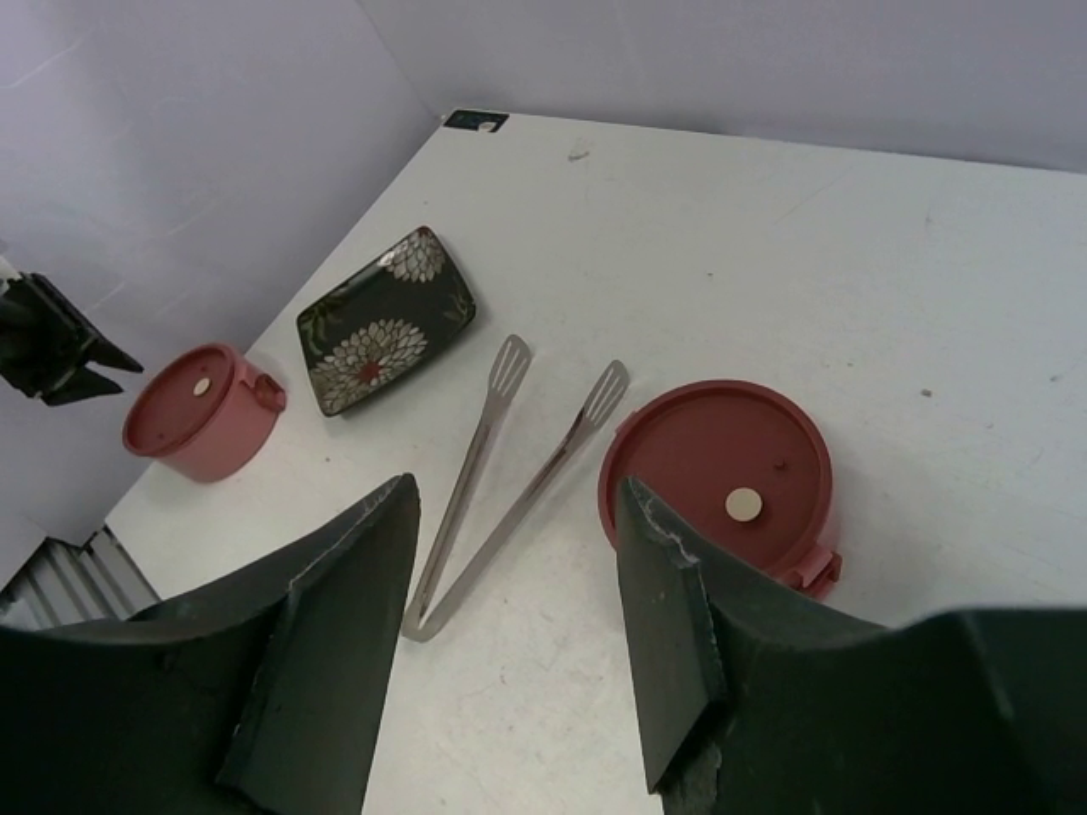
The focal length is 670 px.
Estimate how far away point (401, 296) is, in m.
0.743
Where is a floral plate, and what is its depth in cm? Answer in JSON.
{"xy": [405, 306], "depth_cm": 73.2}
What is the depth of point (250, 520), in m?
0.673
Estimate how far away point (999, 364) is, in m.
0.446
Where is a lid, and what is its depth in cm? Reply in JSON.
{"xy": [731, 454], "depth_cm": 42.4}
